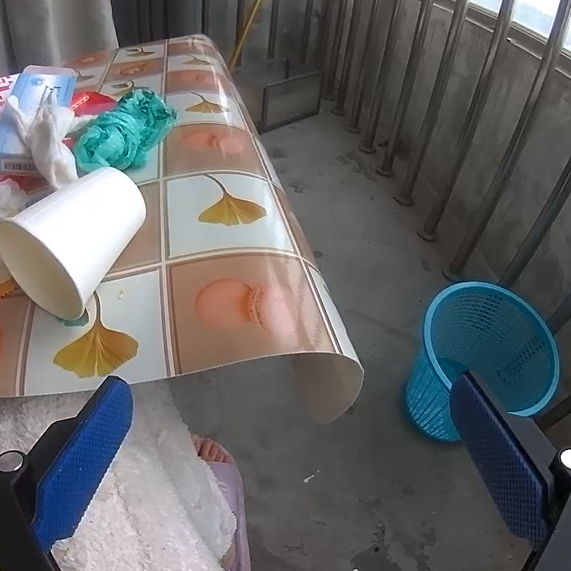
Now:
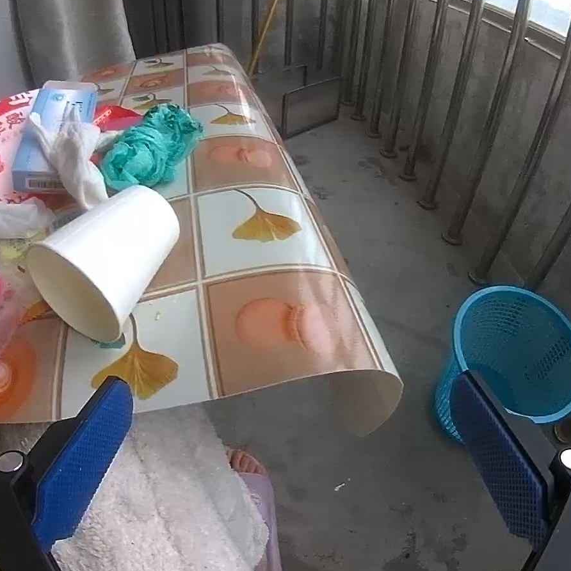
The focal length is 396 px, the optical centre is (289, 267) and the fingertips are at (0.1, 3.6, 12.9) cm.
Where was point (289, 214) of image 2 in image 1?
[256, 200]
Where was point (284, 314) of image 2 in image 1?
[243, 295]
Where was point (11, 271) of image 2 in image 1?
out of view
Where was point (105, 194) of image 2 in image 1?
[75, 174]
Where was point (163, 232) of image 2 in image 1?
[129, 213]
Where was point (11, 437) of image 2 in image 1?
out of view
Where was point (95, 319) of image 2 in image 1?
[60, 296]
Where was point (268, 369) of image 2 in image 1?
[225, 348]
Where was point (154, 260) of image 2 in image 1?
[119, 240]
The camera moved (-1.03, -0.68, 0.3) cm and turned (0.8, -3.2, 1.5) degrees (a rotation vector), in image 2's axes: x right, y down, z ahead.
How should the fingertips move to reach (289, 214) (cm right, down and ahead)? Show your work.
Same point in image 1: (256, 200)
Lens distortion: too large to triangulate
Depth by eye ≈ 30.6 cm
Right of the camera = (x − centre x) × depth / focal length = (289 − 289) × 30.6 / 396 = 0.0 cm
Down from the camera = (y − centre y) × depth / focal length = (214 − 267) × 30.6 / 396 = -4.1 cm
Offset = (right, down, depth) − fingertips = (0.0, -4.1, 30.6) − (0.1, 3.6, 12.9) = (-0.1, -7.7, 17.7) cm
Between the fingers? no
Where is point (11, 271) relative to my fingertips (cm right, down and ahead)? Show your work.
Same point in image 1: out of view, so can't triangulate
Depth by eye ≈ 22.9 cm
Right of the camera ≈ -19.6 cm
Down from the camera ≈ 0.2 cm
Offset = (right, down, depth) − fingertips = (-19.6, 0.2, 22.9) − (0.1, 3.6, 12.9) = (-19.7, -3.4, 10.0) cm
Between the fingers? no
